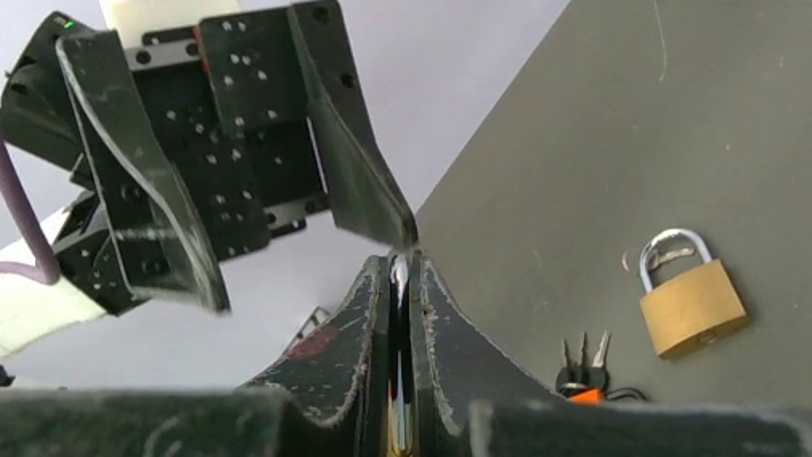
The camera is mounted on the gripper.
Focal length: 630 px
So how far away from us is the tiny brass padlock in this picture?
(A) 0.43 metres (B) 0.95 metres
(A) 0.43 metres
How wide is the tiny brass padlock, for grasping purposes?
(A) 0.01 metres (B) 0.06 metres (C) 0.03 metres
(B) 0.06 metres
